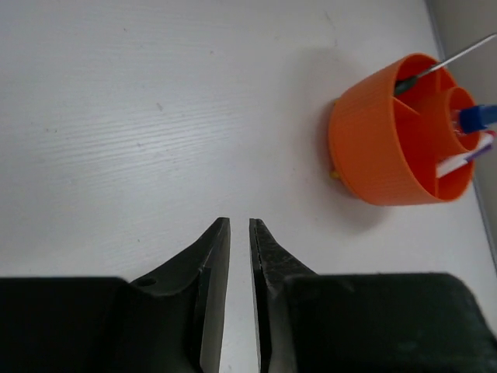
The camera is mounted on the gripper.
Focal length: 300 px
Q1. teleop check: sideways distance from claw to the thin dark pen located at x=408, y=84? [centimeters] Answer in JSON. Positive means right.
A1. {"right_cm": 15.5}

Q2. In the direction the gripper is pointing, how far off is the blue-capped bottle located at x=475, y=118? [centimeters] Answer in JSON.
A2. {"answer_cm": 13.0}

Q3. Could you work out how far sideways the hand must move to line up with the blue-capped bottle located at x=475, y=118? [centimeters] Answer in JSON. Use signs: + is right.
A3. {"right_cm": 20.1}

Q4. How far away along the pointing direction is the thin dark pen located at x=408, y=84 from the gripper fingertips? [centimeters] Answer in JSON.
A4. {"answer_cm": 17.5}

